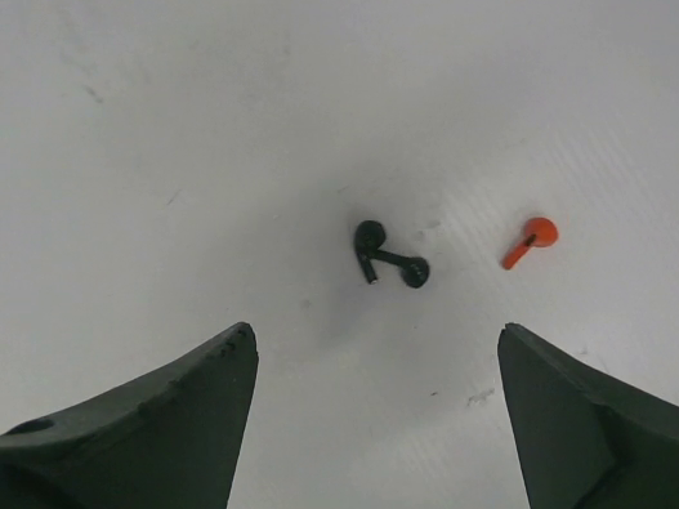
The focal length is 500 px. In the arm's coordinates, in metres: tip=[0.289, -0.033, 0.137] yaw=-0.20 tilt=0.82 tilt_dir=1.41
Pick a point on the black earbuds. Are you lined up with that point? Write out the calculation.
Black earbuds: pixel (388, 257)
Where the gripper would land, going straight down: (390, 295)
Offset right in the picture ≈ -0.001 m
Offset up in the picture ≈ 0.020 m
Picture right, in the arm's axes = (cos(yaw), sin(yaw)) = (cos(-0.20), sin(-0.20)) = (0.980, -0.199)
Picture up, in the arm's axes = (-sin(yaw), cos(yaw)) = (0.199, 0.980)
Move = offset right × picture right + offset up × picture up = -0.001 × (0.980, -0.199) + 0.020 × (0.199, 0.980) = (0.003, 0.020) m
Target = tip + move = (0.289, -0.033) + (0.003, 0.020) = (0.292, -0.013) m
Length of the move = √(0.003² + 0.020²) = 0.02022 m
Lined up (within 0.02 m)? 0.02022 ≥ 0.02, so no
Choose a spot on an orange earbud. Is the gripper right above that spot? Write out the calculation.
Orange earbud: pixel (528, 239)
Where the gripper would land, going straight down: (390, 295)
Offset right in the picture ≈ 0.071 m
Offset up in the picture ≈ 0.030 m
Picture right, in the arm's axes = (cos(yaw), sin(yaw)) = (cos(-0.20), sin(-0.20)) = (0.980, -0.199)
Picture up, in the arm's axes = (-sin(yaw), cos(yaw)) = (0.199, 0.980)
Move = offset right × picture right + offset up × picture up = 0.071 × (0.980, -0.199) + 0.030 × (0.199, 0.980) = (0.076, 0.015) m
Target = tip + move = (0.289, -0.033) + (0.076, 0.015) = (0.365, -0.018) m
Length of the move = √(0.076² + 0.015²) = 0.077 m
Lined up (within 0.02 m)? 0.077 ≥ 0.02, so no
